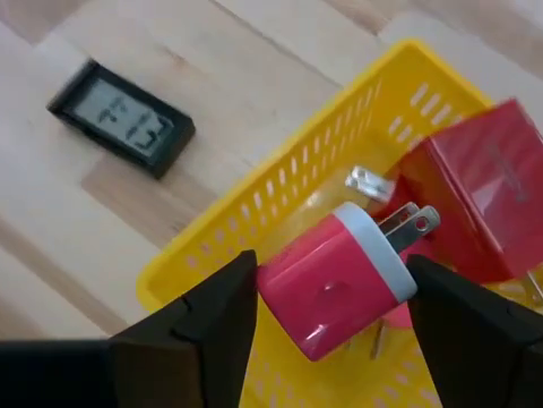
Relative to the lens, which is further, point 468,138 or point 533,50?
point 533,50

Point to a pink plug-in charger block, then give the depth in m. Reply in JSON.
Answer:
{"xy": [327, 285], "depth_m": 0.092}

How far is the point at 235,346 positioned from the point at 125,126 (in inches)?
5.72

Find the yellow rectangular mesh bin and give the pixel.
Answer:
[277,187]

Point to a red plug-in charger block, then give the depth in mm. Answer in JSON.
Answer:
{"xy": [497, 193], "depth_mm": 118}

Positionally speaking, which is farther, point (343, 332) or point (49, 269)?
point (49, 269)

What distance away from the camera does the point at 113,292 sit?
18.0 cm

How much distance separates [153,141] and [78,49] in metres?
0.079

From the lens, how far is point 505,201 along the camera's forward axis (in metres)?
0.117

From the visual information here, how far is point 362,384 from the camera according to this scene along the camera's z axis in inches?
6.61

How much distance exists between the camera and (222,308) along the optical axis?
0.071 metres

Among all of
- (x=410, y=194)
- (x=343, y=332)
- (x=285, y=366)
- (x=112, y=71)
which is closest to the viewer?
(x=343, y=332)

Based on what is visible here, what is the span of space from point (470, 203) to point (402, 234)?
0.035m

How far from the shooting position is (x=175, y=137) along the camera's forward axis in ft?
0.621

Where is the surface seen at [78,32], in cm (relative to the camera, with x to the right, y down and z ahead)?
(-11.0, -9.8, 21.8)

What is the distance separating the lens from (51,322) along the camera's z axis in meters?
0.176

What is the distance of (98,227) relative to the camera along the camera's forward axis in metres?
0.188

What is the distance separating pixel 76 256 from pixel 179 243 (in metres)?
0.083

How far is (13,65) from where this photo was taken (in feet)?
0.692

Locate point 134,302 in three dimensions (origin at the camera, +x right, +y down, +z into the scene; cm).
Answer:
(-6.5, 4.7, 17.9)
